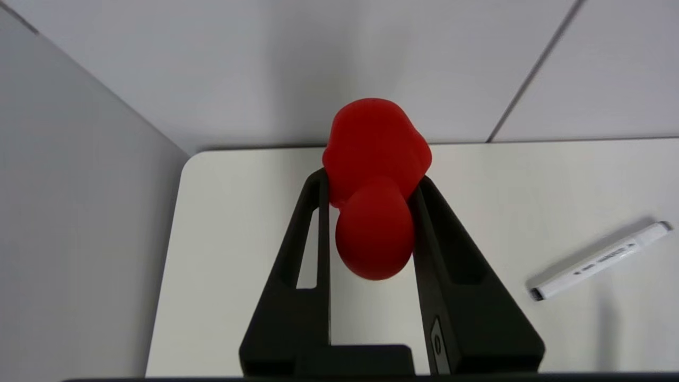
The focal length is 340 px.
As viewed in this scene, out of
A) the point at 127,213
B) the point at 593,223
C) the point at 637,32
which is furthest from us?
the point at 593,223

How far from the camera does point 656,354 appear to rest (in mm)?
318

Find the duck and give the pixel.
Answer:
[375,185]

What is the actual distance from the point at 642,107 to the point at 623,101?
0.028 metres

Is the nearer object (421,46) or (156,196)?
(421,46)

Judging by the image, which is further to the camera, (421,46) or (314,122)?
(314,122)

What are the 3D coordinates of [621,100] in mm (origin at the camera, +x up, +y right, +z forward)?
(93, 271, 331)

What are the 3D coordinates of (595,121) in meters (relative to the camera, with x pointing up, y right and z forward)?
(0.080, 0.270, 0.365)

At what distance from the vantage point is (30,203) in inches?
9.42

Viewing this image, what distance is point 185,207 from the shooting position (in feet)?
1.366

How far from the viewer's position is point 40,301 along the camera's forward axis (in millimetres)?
242

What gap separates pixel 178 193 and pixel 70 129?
157 millimetres

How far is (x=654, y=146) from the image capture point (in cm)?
38.9

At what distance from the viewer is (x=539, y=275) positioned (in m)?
0.352

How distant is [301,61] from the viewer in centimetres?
28.9

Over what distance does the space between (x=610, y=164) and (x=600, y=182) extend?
27 millimetres

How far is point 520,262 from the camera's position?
358mm

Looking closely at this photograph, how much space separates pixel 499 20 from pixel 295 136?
243 millimetres
